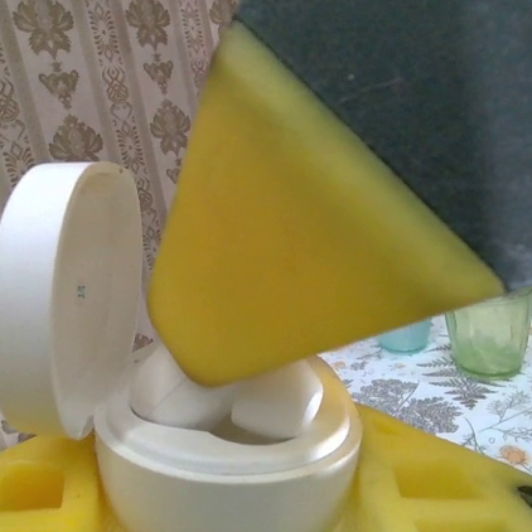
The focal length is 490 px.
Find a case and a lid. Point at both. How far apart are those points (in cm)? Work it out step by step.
Case: pixel (225, 470), depth ~ 5.6 cm
Lid: pixel (54, 294), depth ~ 5.4 cm
Offset across the image ~ 2.8 cm
Depth offset = 5.6 - 5.4 = 0.2 cm
Straight-line distance = sqrt(offset across the image**2 + depth offset**2) = sqrt(2.8**2 + 0.2**2) = 2.8 cm
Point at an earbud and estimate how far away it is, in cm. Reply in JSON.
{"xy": [279, 401], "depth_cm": 6.8}
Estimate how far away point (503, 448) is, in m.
0.40
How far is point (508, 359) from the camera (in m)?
0.47
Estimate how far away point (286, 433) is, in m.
0.07
